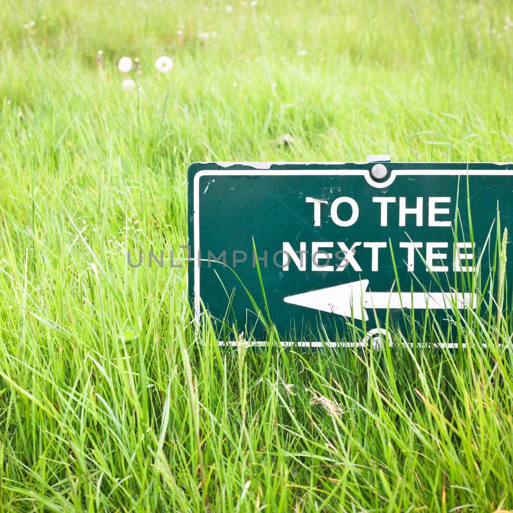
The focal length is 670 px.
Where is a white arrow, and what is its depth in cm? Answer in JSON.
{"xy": [366, 300], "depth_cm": 53.9}
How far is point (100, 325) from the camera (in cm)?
54.4
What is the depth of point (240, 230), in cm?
54.1
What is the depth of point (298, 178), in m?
0.535
